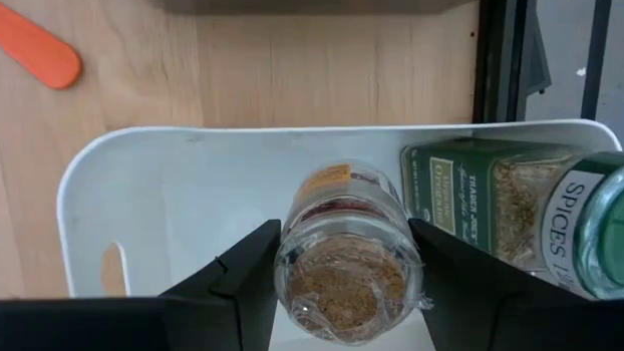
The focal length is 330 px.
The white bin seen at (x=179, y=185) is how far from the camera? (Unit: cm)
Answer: 17.1 centimetres
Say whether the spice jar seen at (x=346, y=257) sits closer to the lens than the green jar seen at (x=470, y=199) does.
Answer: yes
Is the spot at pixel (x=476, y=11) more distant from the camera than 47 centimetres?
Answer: no
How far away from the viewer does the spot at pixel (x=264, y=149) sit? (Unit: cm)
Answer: 17.8 centimetres
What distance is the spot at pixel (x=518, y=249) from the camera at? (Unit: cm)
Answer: 10.8 centimetres
